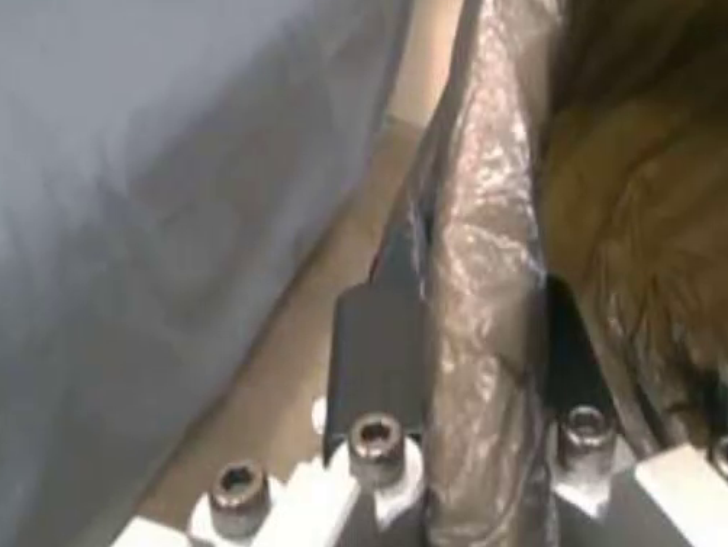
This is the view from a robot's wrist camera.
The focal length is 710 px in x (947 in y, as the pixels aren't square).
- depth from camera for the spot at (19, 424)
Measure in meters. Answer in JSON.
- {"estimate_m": 0.389}
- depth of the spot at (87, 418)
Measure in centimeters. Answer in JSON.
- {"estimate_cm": 43.9}
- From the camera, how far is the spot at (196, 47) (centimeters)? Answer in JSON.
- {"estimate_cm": 53.5}
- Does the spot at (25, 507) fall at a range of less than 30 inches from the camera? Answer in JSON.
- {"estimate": true}
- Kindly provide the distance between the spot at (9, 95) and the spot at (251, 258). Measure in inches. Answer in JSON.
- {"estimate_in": 8.0}
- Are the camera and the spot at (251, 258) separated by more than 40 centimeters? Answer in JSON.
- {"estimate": true}
